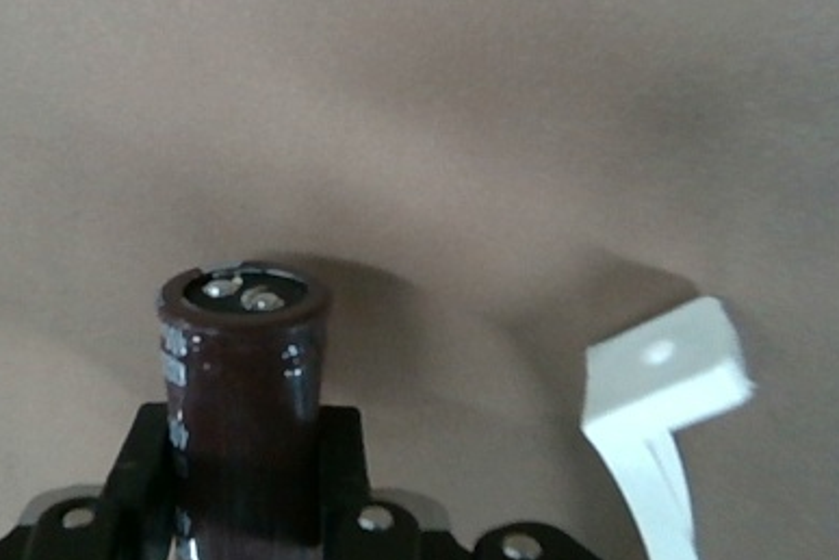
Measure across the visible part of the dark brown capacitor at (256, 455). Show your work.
True size ≈ 2.4 cm
Endpoints: (172, 455), (315, 455)
Size in pixels = 315 - 172 = 143 px
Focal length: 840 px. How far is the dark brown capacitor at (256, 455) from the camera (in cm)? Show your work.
Depth = focal length * true size / size in pixels = 840 * 2.4 / 143 = 14.1 cm
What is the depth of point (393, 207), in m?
0.16
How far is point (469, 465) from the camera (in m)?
0.17
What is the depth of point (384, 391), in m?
0.17
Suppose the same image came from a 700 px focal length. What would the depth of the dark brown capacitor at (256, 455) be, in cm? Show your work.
Depth = focal length * true size / size in pixels = 700 * 2.4 / 143 = 11.7 cm
